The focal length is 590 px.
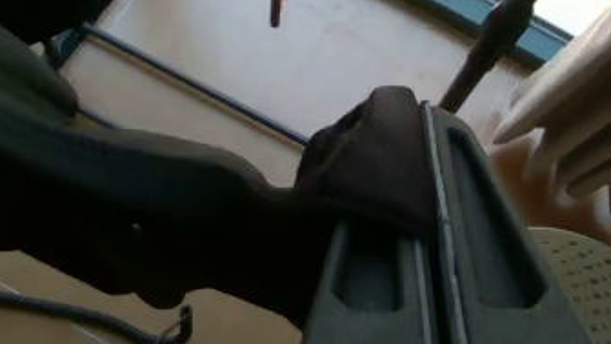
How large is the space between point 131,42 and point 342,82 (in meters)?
0.443

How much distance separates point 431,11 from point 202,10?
50.8cm

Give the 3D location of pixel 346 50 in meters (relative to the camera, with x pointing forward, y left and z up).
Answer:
(1.271, -0.091, 0.267)

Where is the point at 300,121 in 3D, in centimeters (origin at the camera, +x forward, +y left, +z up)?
(122.6, 0.6, 10.8)

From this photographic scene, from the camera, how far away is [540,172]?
123.5 centimetres

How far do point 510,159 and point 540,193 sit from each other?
10.1cm

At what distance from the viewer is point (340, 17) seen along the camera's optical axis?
1.289 metres

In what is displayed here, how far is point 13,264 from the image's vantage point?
3.775 feet

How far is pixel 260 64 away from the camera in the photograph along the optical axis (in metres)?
1.248

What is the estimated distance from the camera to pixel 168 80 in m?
1.236

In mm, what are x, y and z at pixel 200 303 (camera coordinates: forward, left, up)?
(1146, 194, -246)

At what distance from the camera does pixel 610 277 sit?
0.942m

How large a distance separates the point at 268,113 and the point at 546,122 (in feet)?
1.874

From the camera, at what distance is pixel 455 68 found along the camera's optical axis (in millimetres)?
1285

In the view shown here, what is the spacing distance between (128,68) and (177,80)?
103mm

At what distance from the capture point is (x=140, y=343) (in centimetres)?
112.7

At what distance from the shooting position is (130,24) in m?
1.253

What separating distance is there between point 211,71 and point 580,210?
2.791ft
